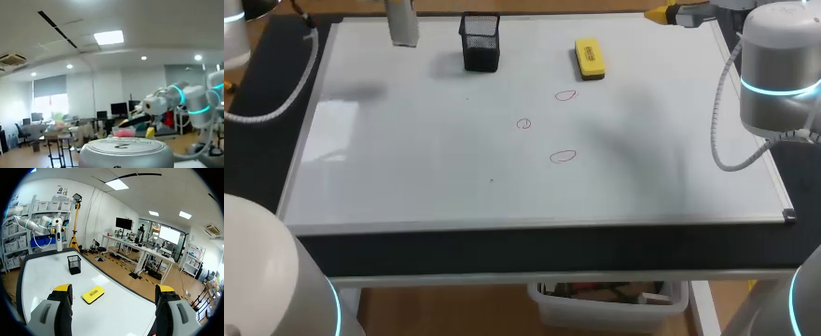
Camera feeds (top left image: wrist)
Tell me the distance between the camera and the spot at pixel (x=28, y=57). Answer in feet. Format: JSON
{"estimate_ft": 12.5}
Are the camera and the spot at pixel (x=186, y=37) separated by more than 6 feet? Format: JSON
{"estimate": true}
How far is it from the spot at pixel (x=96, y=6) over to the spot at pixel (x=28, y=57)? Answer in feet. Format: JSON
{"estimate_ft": 8.5}
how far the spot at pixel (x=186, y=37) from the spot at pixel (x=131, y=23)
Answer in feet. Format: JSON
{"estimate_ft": 4.8}
